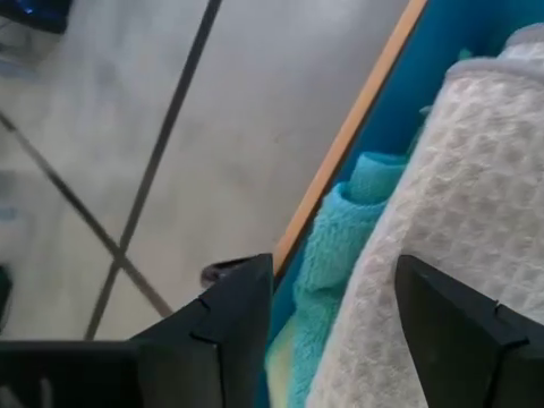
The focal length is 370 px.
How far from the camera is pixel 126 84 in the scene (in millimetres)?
1820

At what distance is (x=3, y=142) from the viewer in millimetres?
2636

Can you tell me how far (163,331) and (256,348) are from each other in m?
0.027

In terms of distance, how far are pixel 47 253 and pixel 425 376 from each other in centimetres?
262.6

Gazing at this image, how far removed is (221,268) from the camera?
0.257 meters

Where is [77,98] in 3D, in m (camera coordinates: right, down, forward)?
(-1.050, -0.575, 2.087)

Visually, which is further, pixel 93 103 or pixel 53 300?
pixel 53 300

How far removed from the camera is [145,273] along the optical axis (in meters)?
1.734

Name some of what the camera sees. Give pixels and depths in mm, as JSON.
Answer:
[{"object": "folded light grey waffle-weave towel", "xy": [528, 215], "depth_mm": 102}, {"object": "teal towel", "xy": [329, 245], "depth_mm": 147}]

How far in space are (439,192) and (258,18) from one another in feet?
4.600

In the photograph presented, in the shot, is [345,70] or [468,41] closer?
[468,41]

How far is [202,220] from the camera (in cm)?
151.1

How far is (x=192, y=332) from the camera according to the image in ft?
0.203

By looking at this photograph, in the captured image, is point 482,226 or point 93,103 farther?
point 93,103

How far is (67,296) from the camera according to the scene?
7.084ft

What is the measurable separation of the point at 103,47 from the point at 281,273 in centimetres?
212.2

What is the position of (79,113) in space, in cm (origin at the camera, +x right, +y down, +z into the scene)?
(-103.2, -48.6, 207.4)

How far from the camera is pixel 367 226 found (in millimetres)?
143
